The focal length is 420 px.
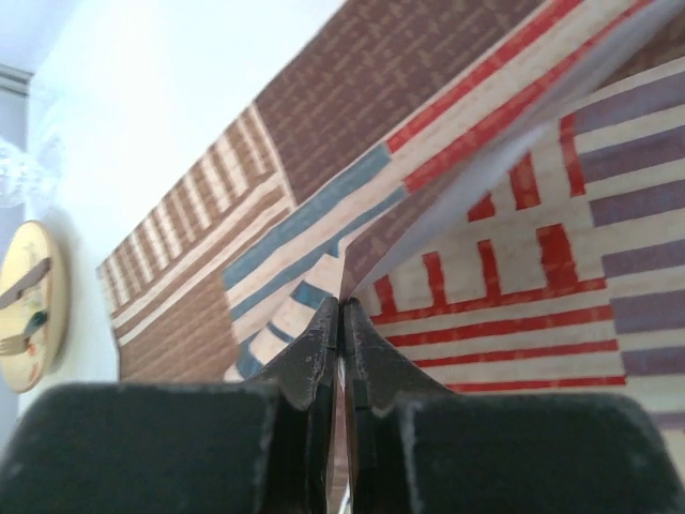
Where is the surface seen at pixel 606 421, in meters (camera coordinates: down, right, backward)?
(0.013, 0.020, -0.032)

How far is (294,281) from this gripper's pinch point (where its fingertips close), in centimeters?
10.3

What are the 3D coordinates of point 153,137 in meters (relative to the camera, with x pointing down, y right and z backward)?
(-0.107, -0.172, -0.372)

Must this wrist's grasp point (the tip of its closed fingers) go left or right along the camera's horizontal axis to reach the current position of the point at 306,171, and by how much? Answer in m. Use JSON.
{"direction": "left", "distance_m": 0.022}

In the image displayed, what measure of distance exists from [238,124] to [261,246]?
0.091 m

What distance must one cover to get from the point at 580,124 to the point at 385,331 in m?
0.120

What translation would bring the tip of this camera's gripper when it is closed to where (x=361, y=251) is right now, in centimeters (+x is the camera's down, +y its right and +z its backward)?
(-2.0, 1.0, -6.7)

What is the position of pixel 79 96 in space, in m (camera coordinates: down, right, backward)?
(-0.191, -0.319, -0.495)

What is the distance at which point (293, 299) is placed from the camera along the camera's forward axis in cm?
24.5

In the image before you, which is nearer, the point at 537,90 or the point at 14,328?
the point at 537,90

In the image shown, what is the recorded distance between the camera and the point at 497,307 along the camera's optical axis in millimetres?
173

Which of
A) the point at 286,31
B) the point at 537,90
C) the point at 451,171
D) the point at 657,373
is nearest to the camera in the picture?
the point at 657,373

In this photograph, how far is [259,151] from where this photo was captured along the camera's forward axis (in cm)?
27.7

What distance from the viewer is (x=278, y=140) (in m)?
0.266

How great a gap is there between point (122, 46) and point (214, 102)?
0.204 metres

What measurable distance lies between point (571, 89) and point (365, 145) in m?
0.099

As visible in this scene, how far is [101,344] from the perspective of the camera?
407mm

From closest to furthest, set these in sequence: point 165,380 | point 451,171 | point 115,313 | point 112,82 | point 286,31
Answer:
point 451,171 → point 286,31 → point 165,380 → point 115,313 → point 112,82

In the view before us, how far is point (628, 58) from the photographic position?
0.151 meters

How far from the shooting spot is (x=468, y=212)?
0.600ft

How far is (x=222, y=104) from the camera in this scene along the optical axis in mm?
308

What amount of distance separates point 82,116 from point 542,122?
20.19 inches

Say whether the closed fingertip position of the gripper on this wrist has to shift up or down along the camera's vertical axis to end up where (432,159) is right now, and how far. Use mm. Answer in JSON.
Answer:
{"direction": "up", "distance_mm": 63}

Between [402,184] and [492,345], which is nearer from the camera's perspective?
[492,345]

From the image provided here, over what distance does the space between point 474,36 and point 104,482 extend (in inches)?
8.34

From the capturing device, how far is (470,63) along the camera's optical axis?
190 millimetres
